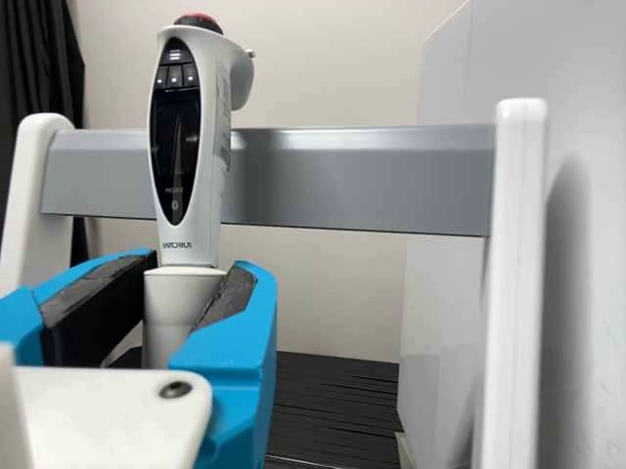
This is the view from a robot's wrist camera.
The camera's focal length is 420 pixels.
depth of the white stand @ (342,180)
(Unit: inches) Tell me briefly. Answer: The white stand @ (342,180) appears at a camera distance of 8.1 inches.
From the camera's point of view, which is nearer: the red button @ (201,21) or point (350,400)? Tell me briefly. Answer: Of the red button @ (201,21) and point (350,400), the shallower in depth is the red button @ (201,21).
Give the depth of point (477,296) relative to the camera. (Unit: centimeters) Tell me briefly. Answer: From the viewpoint of this photo, point (477,296) is 28.9 centimeters away.
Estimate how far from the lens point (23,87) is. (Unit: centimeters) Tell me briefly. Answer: From the viewpoint of this photo, point (23,87) is 88.5 centimeters away.
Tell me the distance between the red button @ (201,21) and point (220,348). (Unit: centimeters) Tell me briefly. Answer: From the red button @ (201,21) to point (220,348) it is 10.9 centimeters.
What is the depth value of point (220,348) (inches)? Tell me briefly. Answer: The range from the camera to point (220,348) is 3.1 inches.
